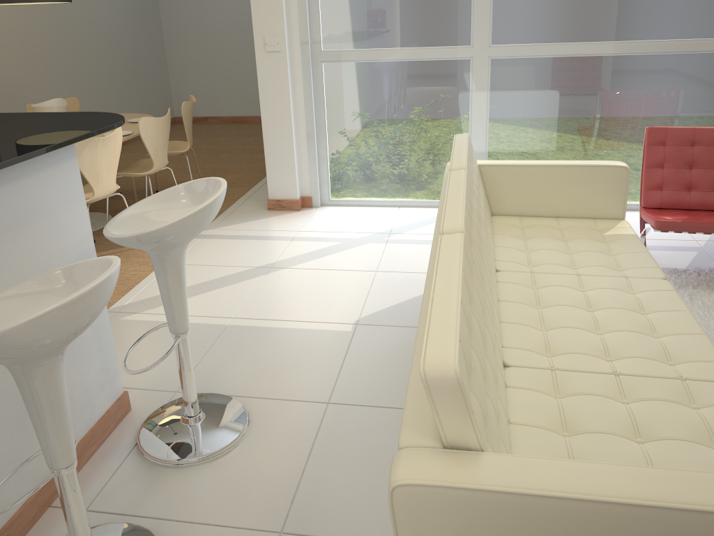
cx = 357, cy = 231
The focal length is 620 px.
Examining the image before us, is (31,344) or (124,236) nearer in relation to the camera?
(31,344)

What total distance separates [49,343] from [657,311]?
2108 mm

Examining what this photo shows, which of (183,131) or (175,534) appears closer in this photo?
(175,534)

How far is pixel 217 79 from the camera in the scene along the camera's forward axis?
9.26 m

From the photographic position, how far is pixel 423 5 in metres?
4.61

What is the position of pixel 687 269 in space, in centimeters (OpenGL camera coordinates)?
(201, -23, -375)

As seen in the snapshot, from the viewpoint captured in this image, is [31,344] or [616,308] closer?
[31,344]

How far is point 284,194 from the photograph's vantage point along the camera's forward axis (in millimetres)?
5158

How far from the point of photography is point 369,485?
7.15 ft

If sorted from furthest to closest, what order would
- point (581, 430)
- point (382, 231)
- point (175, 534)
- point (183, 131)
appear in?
point (183, 131)
point (382, 231)
point (175, 534)
point (581, 430)

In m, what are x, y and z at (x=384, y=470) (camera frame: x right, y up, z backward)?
(0.10, -0.87, -2.25)

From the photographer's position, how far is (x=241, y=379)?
9.31ft

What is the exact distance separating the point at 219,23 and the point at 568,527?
351 inches

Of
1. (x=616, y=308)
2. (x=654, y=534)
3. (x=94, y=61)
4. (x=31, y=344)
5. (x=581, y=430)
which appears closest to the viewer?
(x=654, y=534)

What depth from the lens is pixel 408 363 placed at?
9.55 ft

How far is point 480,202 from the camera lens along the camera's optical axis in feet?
9.39

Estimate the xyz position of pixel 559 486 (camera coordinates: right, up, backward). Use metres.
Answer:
(0.37, -0.47, -1.14)

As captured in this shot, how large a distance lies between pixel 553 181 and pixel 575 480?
244 cm

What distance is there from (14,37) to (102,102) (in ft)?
5.09

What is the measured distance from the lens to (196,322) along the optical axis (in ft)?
11.1

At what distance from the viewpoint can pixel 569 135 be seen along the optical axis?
474 centimetres

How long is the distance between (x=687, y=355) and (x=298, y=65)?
3.62 metres

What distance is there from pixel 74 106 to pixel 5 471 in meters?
4.58
